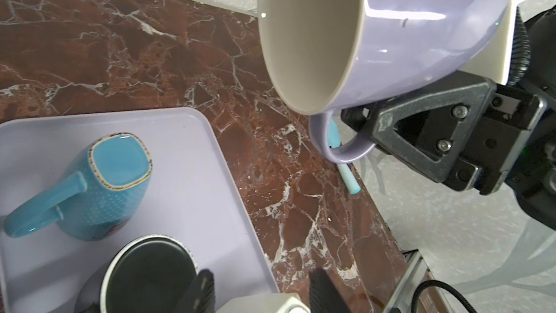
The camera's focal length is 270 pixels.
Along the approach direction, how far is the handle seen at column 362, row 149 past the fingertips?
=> 7.8 cm
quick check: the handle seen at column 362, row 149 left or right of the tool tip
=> Right
